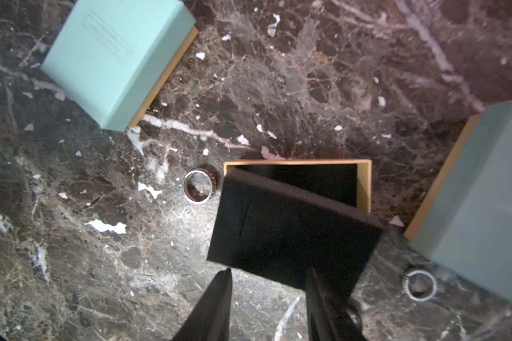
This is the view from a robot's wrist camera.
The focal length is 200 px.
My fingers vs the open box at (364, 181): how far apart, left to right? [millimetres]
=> right by 54 millimetres
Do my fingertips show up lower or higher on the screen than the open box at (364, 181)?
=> lower
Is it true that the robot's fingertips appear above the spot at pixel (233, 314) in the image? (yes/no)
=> yes
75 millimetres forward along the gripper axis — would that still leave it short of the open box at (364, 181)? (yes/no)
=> no
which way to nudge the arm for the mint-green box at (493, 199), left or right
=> right
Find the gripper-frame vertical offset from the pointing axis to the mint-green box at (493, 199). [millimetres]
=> up by 34 millimetres
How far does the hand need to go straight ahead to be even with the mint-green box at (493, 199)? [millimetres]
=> about 15 millimetres
